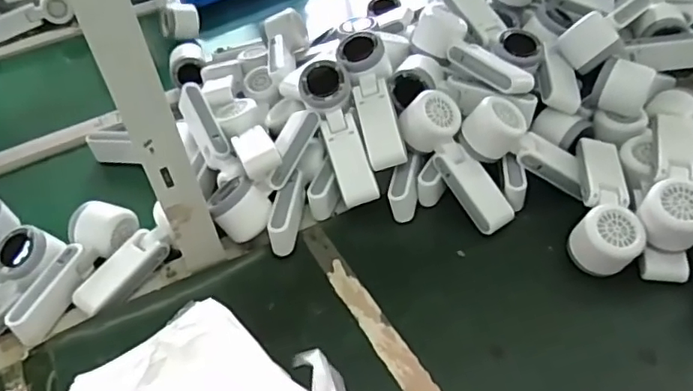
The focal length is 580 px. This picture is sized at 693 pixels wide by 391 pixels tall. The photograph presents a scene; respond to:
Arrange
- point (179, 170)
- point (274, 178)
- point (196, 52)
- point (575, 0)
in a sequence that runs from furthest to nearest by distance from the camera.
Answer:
point (196, 52) → point (575, 0) → point (274, 178) → point (179, 170)

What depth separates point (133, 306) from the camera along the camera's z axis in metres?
0.59

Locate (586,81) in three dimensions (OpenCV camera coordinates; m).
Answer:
(0.286, -0.136, 0.695)

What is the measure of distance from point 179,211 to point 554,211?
15.58 inches

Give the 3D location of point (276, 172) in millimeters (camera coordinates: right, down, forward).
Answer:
(-77, -26, 640)

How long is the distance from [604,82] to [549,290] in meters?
0.25

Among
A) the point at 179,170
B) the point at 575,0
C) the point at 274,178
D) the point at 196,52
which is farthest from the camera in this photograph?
the point at 196,52

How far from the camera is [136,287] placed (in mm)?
609

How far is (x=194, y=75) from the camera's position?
0.85 meters

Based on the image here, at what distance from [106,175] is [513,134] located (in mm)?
543

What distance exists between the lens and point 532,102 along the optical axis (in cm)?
65.2

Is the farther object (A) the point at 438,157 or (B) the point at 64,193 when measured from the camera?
(B) the point at 64,193

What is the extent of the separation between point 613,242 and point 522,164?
135mm

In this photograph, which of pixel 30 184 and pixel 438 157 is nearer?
pixel 438 157

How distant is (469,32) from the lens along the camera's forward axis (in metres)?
0.73

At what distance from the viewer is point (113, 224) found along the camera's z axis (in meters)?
0.63

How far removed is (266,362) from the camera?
495mm

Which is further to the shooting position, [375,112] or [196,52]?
[196,52]

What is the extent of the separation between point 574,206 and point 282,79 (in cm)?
38.5

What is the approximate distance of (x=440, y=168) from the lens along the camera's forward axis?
25.27 inches

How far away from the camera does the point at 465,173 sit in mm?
635

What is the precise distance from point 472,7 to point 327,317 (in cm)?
43.1

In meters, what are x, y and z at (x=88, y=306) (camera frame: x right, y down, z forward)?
(-0.261, 0.112, 0.589)
